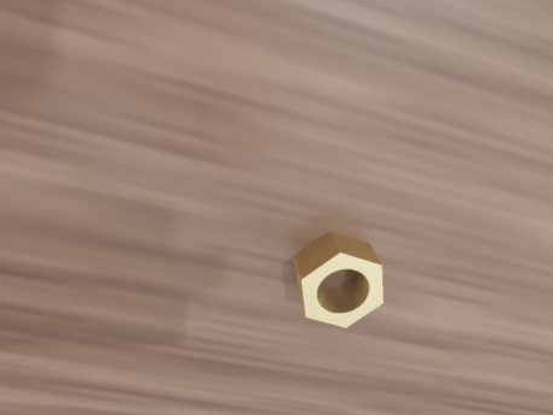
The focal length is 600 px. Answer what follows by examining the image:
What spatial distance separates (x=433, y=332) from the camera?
0.551 ft

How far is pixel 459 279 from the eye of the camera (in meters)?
0.16

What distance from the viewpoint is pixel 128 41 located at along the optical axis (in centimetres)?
12.0

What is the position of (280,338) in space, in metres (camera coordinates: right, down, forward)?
(0.001, 0.035, 0.161)

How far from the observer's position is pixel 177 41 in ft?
0.40

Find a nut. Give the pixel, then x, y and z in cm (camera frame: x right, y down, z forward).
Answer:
(343, 297), at (1.7, 2.3, 15.2)

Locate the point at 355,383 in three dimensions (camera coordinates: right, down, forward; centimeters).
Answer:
(2.3, 5.0, 17.3)

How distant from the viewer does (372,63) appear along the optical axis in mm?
130

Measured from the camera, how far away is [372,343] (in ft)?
0.55

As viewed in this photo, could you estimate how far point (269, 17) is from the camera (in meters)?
0.12

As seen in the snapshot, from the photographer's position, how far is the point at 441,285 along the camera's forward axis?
0.527 ft

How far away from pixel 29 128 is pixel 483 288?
0.393ft
